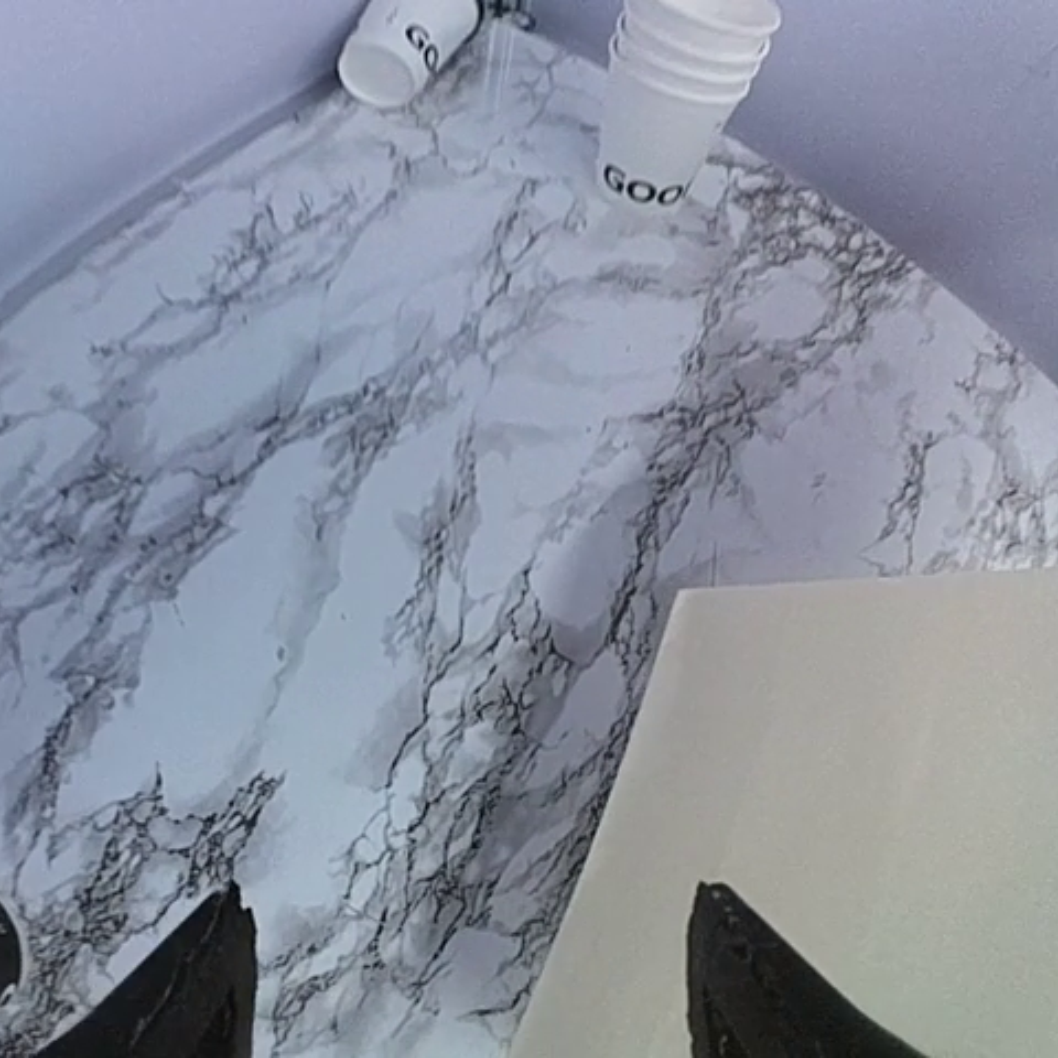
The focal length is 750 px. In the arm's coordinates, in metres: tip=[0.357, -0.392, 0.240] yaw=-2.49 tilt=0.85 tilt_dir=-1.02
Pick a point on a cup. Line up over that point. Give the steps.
Cup: pixel (662, 126)
Where the gripper would land: (417, 879)
Error right in the image: about 0.134 m
Error up in the image: about 0.390 m
Image right, in the arm's axes = (cos(yaw), sin(yaw)) = (cos(-2.49), sin(-2.49)) = (-0.795, -0.606)
Image up, in the arm's axes = (-sin(yaw), cos(yaw)) = (0.606, -0.795)
Move = error right * image right + error up * image up = 0.134 * (-0.795, -0.606) + 0.390 * (0.606, -0.795) = (0.130, -0.391) m
New position = tip + move = (0.357, -0.392) + (0.130, -0.391) = (0.487, -0.783) m
Length of the move = sqrt(0.130^2 + (-0.391)^2) = 0.412 m
Lined up before the move (within 0.02 m)? 0.412 >= 0.02, so no
